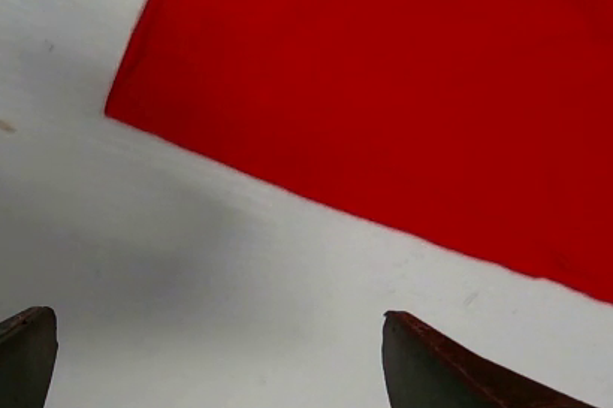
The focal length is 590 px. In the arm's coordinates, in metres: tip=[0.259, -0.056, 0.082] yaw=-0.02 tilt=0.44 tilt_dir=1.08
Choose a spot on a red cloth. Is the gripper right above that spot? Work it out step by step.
Red cloth: pixel (479, 72)
Going straight down, the gripper lands at: (181, 207)
Offset right in the image ≈ 0.107 m
Offset up in the image ≈ 0.044 m
Image right, in the arm's axes = (cos(yaw), sin(yaw)) = (cos(-0.02), sin(-0.02)) = (1.000, -0.020)
Image up, in the arm's axes = (-sin(yaw), cos(yaw)) = (0.020, 1.000)
Move = offset right × image right + offset up × image up = 0.107 × (1.000, -0.020) + 0.044 × (0.020, 1.000) = (0.108, 0.042) m
New position = tip + move = (0.259, -0.056) + (0.108, 0.042) = (0.367, -0.014) m
Distance to move = √(0.108² + 0.042²) = 0.116 m
Lined up (within 0.02 m)? 0.116 ≥ 0.02, so no
